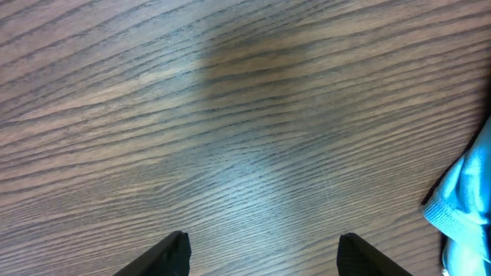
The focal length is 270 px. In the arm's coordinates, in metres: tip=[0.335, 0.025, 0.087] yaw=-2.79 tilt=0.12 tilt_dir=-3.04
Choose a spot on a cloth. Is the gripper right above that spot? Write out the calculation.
Cloth: at (478, 206)
Spot straight below the gripper: (247, 138)
Error right in the picture: about 0.165 m
Error up in the picture: about -0.050 m
Picture right, in the arm's axes = (cos(yaw), sin(yaw)) = (cos(-2.79), sin(-2.79)) = (-0.939, -0.344)
Picture up, in the arm's axes = (-sin(yaw), cos(yaw)) = (0.344, -0.939)
Move = error right * picture right + error up * picture up = 0.165 * (-0.939, -0.344) + (-0.050) * (0.344, -0.939) = (-0.172, -0.010) m
Goal = tip + move = (0.335, 0.025) + (-0.172, -0.010) = (0.163, 0.015) m
Length of the move = sqrt((-0.172)^2 + (-0.010)^2) = 0.172 m
Lined up (within 0.02 m)? 0.172 >= 0.02, so no
